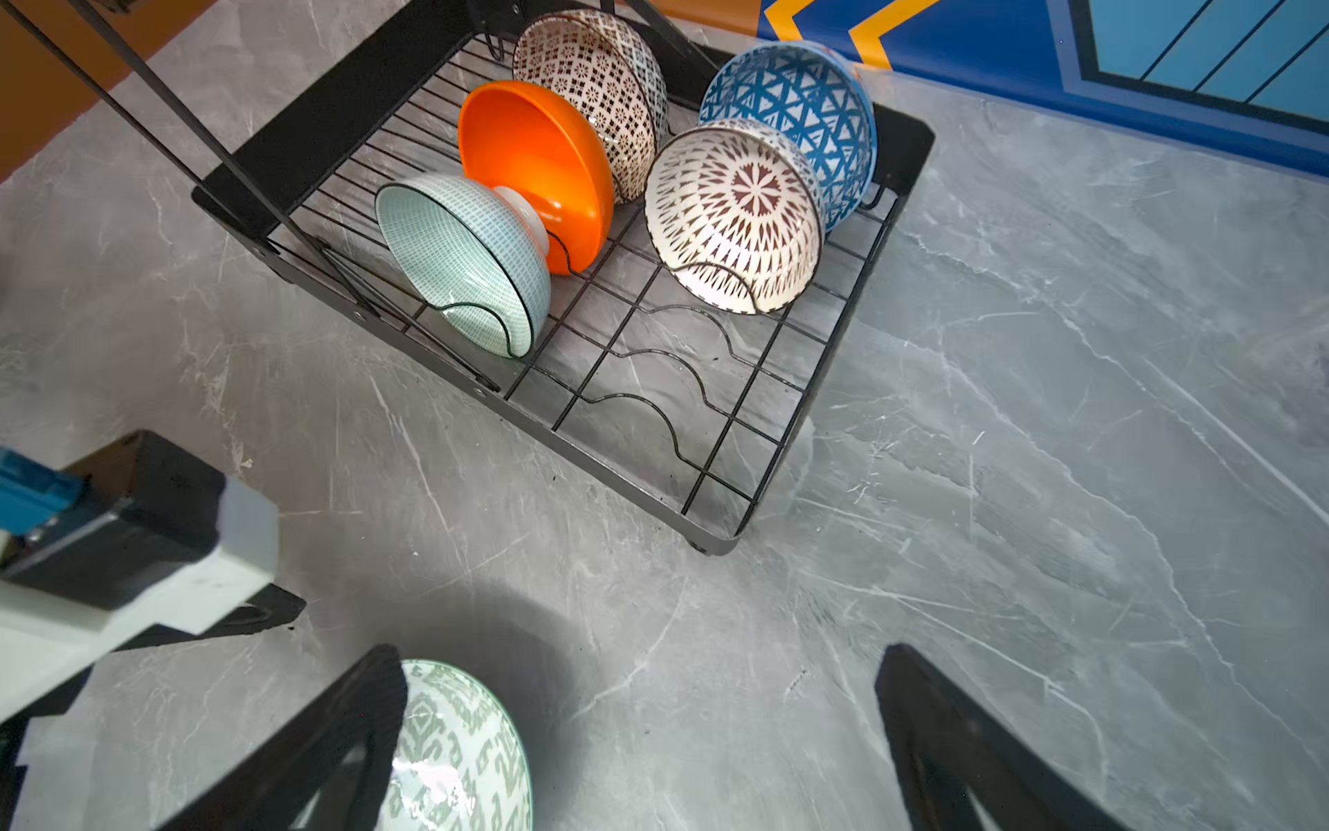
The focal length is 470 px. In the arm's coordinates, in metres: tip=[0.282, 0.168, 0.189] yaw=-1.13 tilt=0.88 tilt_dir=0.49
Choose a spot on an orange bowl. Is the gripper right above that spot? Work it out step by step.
Orange bowl: pixel (528, 143)
Going straight down, the gripper lands at: (665, 637)
Gap right in the image ≈ -0.084 m
Gap up in the image ≈ 0.283 m
Image right, in the arm's axes = (cos(yaw), sin(yaw)) = (cos(-1.13), sin(-1.13)) = (0.427, -0.904)
Image up, in the arm's axes = (-sin(yaw), cos(yaw)) = (0.904, 0.427)
Move = gap right × image right + gap up × image up = -0.084 × (0.427, -0.904) + 0.283 × (0.904, 0.427) = (0.220, 0.197) m
New position = tip + move = (0.282, 0.168) + (0.220, 0.197) = (0.502, 0.365) m
Distance to move = √(0.220² + 0.197²) = 0.295 m
Lined up (within 0.02 m)? 0.295 ≥ 0.02, so no
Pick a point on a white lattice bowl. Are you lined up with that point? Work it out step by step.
White lattice bowl: pixel (731, 183)
Going straight down, the gripper lands at: (665, 637)
Gap right in the image ≈ 0.050 m
Gap up in the image ≈ 0.253 m
Image right, in the arm's axes = (cos(yaw), sin(yaw)) = (cos(-1.13), sin(-1.13)) = (0.427, -0.904)
Image up, in the arm's axes = (-sin(yaw), cos(yaw)) = (0.904, 0.427)
Move = gap right × image right + gap up × image up = 0.050 × (0.427, -0.904) + 0.253 × (0.904, 0.427) = (0.250, 0.063) m
New position = tip + move = (0.282, 0.168) + (0.250, 0.063) = (0.532, 0.231) m
Distance to move = √(0.250² + 0.063²) = 0.258 m
Lined up (within 0.02 m)? 0.258 ≥ 0.02, so no
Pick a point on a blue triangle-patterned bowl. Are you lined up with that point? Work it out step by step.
Blue triangle-patterned bowl: pixel (791, 84)
Going straight down, the gripper lands at: (665, 637)
Gap right in the image ≈ 0.084 m
Gap up in the image ≈ 0.281 m
Image right, in the arm's axes = (cos(yaw), sin(yaw)) = (cos(-1.13), sin(-1.13)) = (0.427, -0.904)
Image up, in the arm's axes = (-sin(yaw), cos(yaw)) = (0.904, 0.427)
Move = gap right × image right + gap up × image up = 0.084 × (0.427, -0.904) + 0.281 × (0.904, 0.427) = (0.290, 0.044) m
New position = tip + move = (0.282, 0.168) + (0.290, 0.044) = (0.572, 0.212) m
Distance to move = √(0.290² + 0.044²) = 0.293 m
Lined up (within 0.02 m)? 0.293 ≥ 0.02, so no
